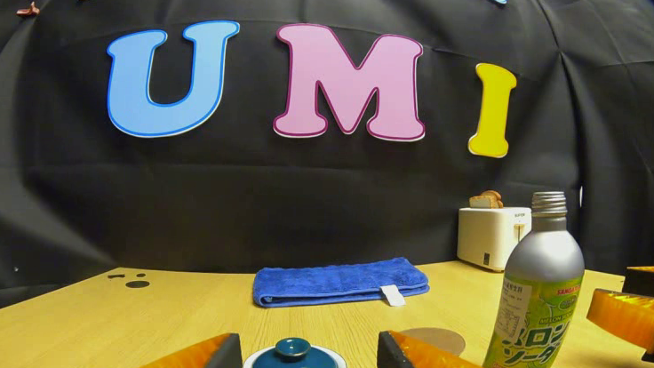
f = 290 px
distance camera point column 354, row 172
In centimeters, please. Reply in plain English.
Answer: Approximately 66.3 cm.
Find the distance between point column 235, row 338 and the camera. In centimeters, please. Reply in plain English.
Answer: I'd say 12.6 cm.
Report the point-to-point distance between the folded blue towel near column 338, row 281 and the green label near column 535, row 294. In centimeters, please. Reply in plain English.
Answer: Around 43.2 cm, point to point.
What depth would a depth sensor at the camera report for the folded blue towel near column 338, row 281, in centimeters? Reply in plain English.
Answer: The folded blue towel near column 338, row 281 sits about 52.0 cm away.
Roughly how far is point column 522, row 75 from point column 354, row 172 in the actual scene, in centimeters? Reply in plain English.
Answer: Straight line: 65.2 cm.
